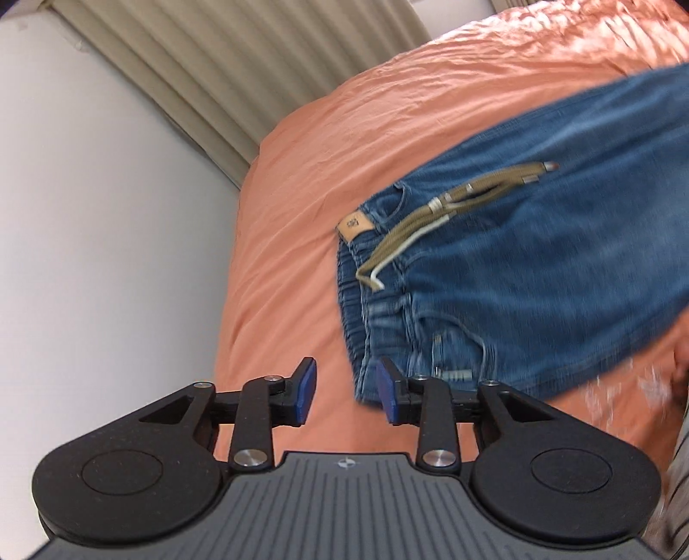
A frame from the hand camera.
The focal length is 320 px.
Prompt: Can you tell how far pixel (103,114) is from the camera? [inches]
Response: Roughly 40.7 in.

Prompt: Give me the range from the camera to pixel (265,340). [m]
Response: Around 0.476 m.

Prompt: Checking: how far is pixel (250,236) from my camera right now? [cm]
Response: Somewhere near 69.5 cm.

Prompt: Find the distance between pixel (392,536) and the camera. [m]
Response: Looks like 0.041 m.

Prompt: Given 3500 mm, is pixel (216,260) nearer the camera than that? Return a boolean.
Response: true

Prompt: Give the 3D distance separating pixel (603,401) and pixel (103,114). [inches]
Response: I get 72.7 in.

